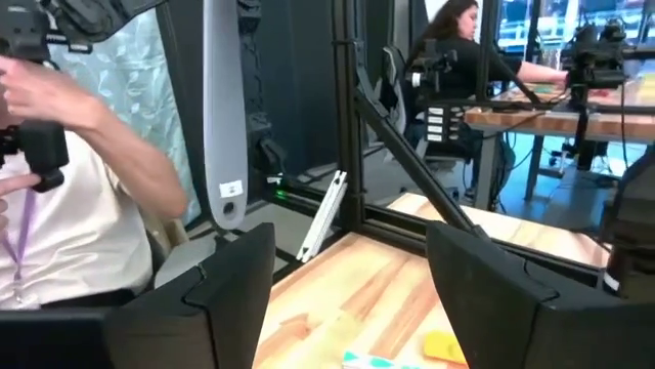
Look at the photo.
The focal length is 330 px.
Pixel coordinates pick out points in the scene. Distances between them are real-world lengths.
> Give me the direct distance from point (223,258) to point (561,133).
1412 mm
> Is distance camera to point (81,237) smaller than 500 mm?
no
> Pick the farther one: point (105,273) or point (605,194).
point (605,194)
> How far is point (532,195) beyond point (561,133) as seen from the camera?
1079 mm
